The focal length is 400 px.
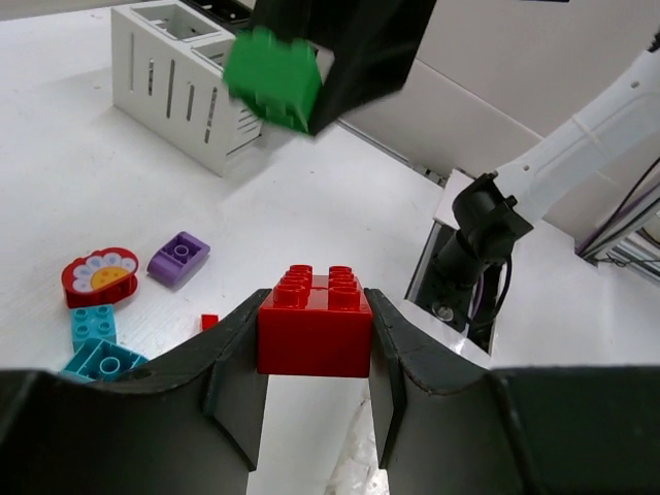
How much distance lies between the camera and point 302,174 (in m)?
0.605

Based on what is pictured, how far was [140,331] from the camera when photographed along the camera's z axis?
1.184 feet

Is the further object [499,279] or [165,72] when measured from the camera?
[499,279]

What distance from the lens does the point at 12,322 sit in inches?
12.86

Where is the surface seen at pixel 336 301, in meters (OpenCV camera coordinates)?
(0.001, 0.014, 0.118)

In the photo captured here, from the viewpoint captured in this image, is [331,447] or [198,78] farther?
[198,78]

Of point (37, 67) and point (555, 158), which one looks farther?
point (37, 67)

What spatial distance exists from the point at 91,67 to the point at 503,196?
0.600 m

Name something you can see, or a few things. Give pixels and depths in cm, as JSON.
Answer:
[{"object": "white bin", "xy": [180, 87], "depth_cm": 48.0}, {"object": "red brick", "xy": [314, 321], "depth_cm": 11.2}, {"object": "teal bricks", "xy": [92, 343], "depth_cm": 30.8}]

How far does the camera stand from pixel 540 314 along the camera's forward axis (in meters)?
0.592

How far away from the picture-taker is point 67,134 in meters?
0.482

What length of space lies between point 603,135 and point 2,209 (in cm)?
59.2

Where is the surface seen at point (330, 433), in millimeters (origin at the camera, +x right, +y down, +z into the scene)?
(-2, 164, 366)

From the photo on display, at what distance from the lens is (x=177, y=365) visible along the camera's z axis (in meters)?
0.079

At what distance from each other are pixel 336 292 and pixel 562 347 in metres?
0.557

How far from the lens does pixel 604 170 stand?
27.49 inches

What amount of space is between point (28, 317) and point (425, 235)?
49.5cm

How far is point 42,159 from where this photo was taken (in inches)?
17.47
